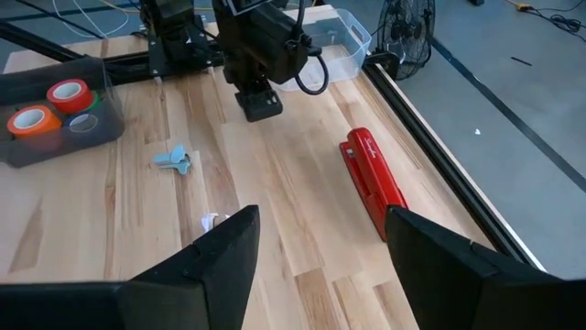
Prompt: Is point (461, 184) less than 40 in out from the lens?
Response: yes

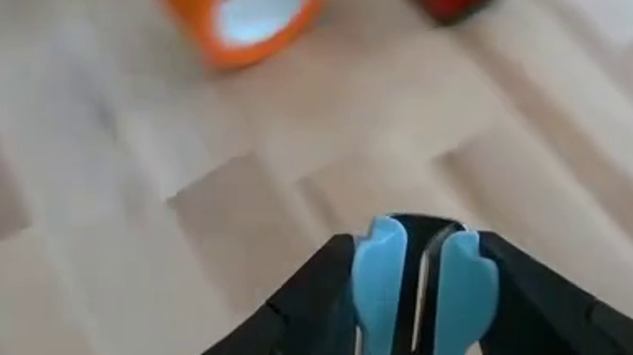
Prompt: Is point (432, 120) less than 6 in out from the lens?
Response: no

